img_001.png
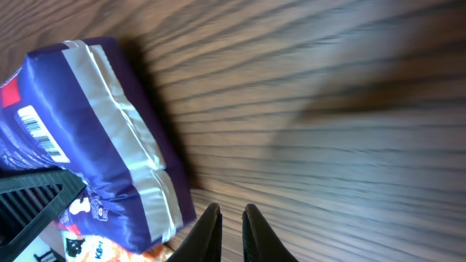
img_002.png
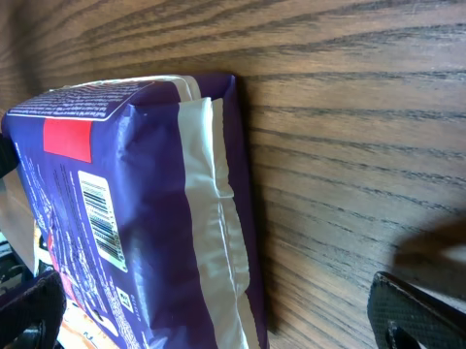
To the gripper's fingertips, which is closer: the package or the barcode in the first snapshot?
The package.
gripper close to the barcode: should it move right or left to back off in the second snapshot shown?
Right.
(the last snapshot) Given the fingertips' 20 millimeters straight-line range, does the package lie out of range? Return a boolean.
True
